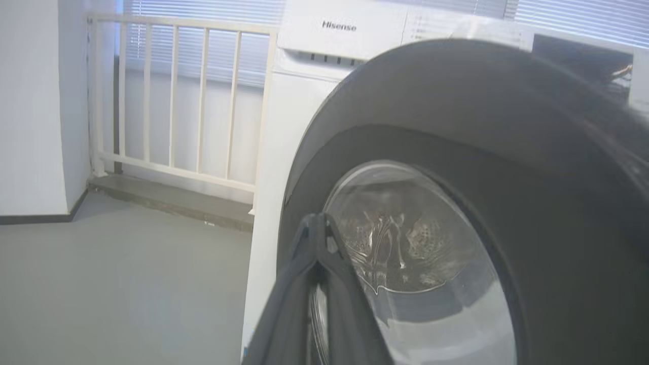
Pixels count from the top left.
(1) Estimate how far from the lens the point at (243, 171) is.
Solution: 1321 mm
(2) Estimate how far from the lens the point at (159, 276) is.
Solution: 887 mm
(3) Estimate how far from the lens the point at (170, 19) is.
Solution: 1171 mm
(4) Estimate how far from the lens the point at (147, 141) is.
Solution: 1374 mm
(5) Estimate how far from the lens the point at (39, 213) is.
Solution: 1092 mm
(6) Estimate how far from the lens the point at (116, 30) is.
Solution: 1254 mm
